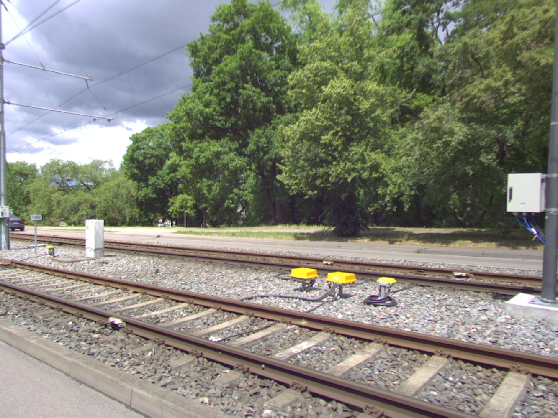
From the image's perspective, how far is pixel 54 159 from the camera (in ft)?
184

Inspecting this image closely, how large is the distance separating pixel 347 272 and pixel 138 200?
5946 centimetres

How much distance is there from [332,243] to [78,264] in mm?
10289

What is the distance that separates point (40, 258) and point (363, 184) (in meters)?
12.4

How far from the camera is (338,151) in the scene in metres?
19.5

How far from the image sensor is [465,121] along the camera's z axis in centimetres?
1620

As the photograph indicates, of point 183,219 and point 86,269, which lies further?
point 183,219

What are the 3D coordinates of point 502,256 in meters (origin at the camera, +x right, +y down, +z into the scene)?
(6.74, 1.41, 13.09)

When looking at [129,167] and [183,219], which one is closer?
[129,167]

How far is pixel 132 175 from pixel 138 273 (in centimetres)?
5647

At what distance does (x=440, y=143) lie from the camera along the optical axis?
14.1 m

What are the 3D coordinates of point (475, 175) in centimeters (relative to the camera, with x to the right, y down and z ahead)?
(731, -120, 1609)

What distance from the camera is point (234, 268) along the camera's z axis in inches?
412

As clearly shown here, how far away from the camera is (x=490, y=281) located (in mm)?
8284

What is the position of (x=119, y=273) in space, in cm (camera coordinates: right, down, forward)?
(-385, 152, 983)

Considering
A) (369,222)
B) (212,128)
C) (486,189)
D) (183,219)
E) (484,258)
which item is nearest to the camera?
(484,258)

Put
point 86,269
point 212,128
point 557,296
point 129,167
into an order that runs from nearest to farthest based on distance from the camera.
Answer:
point 557,296
point 86,269
point 212,128
point 129,167

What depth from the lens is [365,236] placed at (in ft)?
64.4

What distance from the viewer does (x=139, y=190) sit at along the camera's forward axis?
71.1 metres

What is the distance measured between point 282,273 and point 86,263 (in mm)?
6030

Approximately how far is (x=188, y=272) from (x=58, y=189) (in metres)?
60.9

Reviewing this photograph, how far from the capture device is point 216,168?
32034 mm

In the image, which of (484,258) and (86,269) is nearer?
(86,269)
